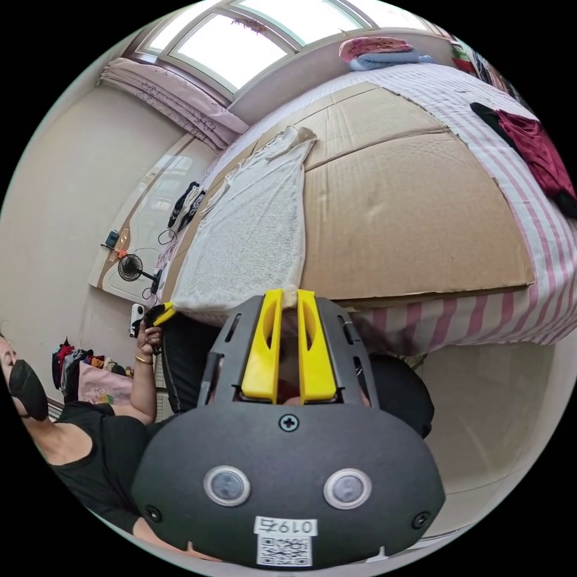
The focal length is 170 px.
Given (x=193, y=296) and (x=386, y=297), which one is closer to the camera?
(x=386, y=297)

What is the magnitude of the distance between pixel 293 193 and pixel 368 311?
0.997 feet

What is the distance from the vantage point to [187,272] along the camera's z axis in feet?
2.098

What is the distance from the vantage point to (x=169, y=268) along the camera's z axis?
3.678 ft

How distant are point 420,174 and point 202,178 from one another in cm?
252.0

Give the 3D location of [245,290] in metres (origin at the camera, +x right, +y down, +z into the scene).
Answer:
(-0.096, -0.005, 0.360)

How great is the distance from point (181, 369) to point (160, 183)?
2234 millimetres

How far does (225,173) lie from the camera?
1053mm

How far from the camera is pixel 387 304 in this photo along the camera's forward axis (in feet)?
0.644

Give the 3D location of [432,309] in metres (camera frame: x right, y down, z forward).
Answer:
(0.181, 0.023, 0.167)

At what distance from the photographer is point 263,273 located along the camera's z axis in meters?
0.338

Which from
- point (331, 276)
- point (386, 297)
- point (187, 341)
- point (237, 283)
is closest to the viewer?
point (386, 297)

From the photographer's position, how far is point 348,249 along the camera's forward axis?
239 millimetres

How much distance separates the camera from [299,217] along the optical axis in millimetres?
314

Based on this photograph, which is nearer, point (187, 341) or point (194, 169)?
point (187, 341)

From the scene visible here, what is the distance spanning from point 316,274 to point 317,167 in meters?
0.301

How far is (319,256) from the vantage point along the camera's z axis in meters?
0.269

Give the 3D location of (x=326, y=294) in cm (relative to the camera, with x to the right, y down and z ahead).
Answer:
(5.4, 0.4, 24.1)

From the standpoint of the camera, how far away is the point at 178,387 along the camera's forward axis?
59.6 cm

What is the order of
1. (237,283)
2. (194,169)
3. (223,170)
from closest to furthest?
(237,283) → (223,170) → (194,169)

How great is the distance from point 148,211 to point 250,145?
4.623 ft

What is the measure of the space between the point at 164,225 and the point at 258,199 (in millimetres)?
1838

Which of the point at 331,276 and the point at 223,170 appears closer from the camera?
the point at 331,276
